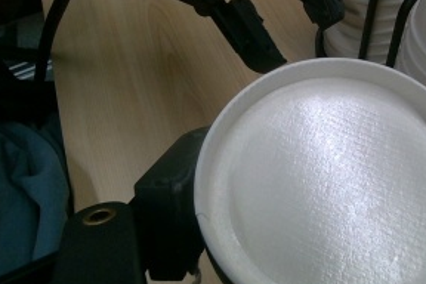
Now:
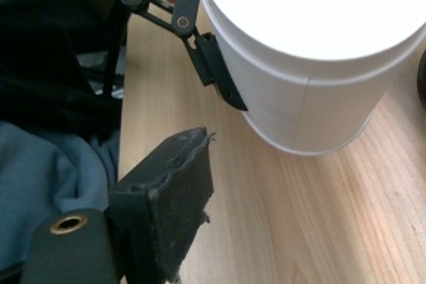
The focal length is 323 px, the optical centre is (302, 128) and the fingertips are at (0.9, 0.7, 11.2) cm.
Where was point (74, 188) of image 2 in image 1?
[27, 167]
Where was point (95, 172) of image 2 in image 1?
[45, 152]
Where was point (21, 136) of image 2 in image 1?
out of view
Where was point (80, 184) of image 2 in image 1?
[33, 164]
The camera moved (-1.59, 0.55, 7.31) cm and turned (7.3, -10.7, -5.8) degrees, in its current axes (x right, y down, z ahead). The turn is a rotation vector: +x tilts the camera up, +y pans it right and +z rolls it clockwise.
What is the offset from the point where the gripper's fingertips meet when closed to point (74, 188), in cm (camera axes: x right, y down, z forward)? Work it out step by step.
In image 1: (27, 167)
Lens distortion: small
Without the rotation = (27, 167) rotated by (-7.3, 10.7, 5.8) degrees = (110, 180)
Disparity in x = 110 - 74 = 36 px
Pixels from centre = 110 - 302 = -192 px
Depth = (focal length * move right - pixels from centre * move ahead) / disparity = (323 * (-1.59) - (-192) * 7.31) / 36 = (-513.57 - (-1403.52)) / 36 = 889.95 / 36 = 24.7 cm
Right of the camera: about -17.7 cm
Down from the camera: about 4.7 cm
Offset = (right, down, depth) - fingertips = (-17.7, 4.7, 24.7) - (0.9, 0.7, 11.2) = (-18.6, 4.0, 13.5) cm
Between the fingers? no
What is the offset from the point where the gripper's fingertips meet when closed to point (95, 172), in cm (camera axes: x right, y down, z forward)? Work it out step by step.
In image 1: (45, 152)
Lens distortion: small
Without the rotation = (45, 152) rotated by (-7.3, 10.7, 5.8) degrees = (126, 168)
Disparity in x = 126 - 95 = 31 px
Pixels from centre = 126 - 302 = -176 px
Depth = (focal length * move right - pixels from centre * move ahead) / disparity = (323 * (-1.59) - (-176) * 7.31) / 31 = (-513.57 - (-1286.56)) / 31 = 772.99 / 31 = 24.9 cm
Right of the camera: about -16.1 cm
Down from the camera: about 3.5 cm
Offset = (right, down, depth) - fingertips = (-16.1, 3.5, 24.9) - (0.9, 0.7, 11.2) = (-17.0, 2.8, 13.7) cm
Between the fingers? no
